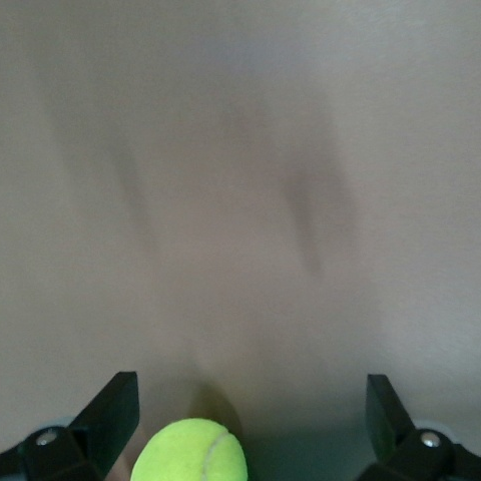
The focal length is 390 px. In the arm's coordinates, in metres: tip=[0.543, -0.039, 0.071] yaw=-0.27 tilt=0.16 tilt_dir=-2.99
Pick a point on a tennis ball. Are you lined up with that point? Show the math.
Tennis ball: pixel (189, 451)
Where the gripper would land: (279, 321)
Gap right in the picture ~ -0.043 m
Gap up in the picture ~ -0.056 m
Picture right, in the arm's axes = (cos(yaw), sin(yaw)) = (cos(-0.27), sin(-0.27)) = (0.964, -0.267)
Picture up, in the arm's axes = (-sin(yaw), cos(yaw)) = (0.267, 0.964)
Move = gap right * picture right + gap up * picture up = -0.043 * (0.964, -0.267) + (-0.056) * (0.267, 0.964) = (-0.056, -0.043) m
Target = tip + move = (0.543, -0.039) + (-0.056, -0.043) = (0.487, -0.082) m
Distance to move = sqrt((-0.056)**2 + (-0.043)**2) = 0.071 m
Lined up (within 0.02 m)? 0.071 >= 0.02, so no
